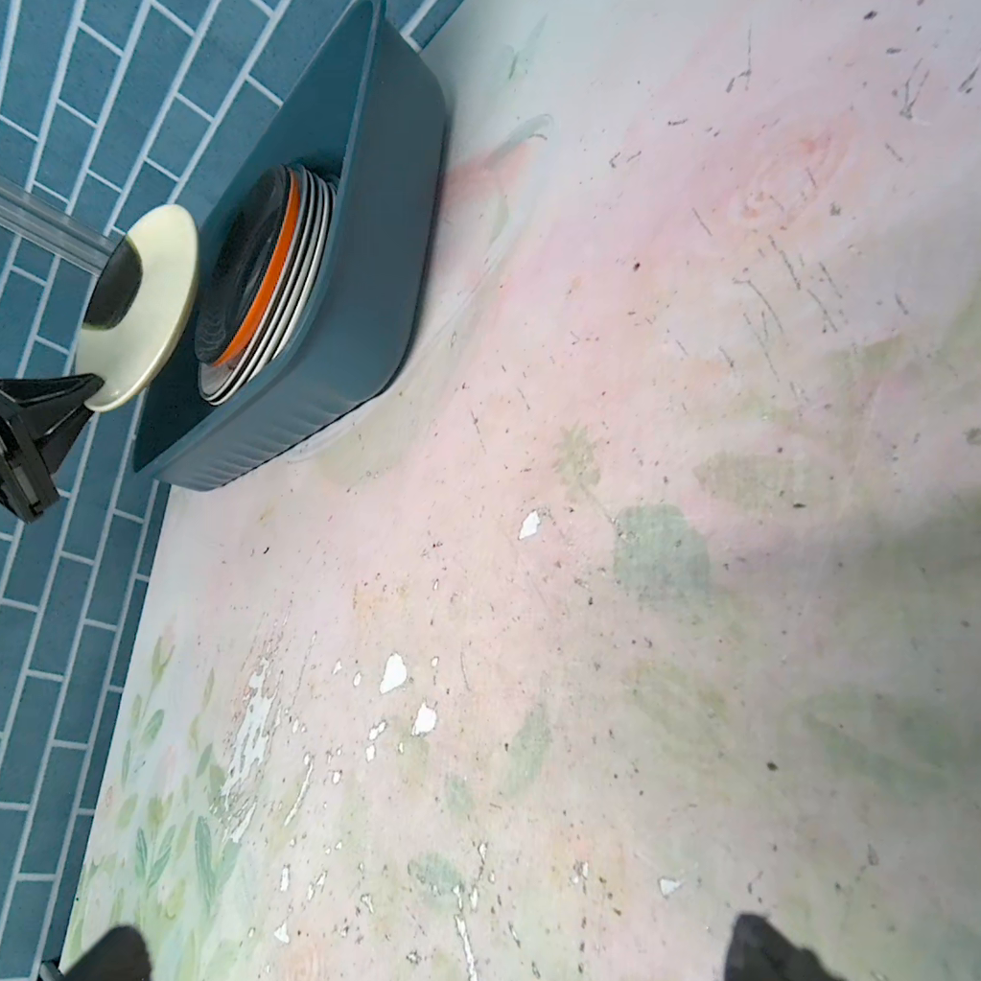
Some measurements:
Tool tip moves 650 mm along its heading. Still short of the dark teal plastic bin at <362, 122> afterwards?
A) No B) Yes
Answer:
A
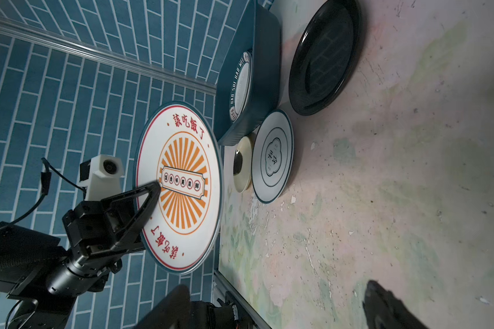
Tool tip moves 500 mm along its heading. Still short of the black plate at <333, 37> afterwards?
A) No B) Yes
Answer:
A
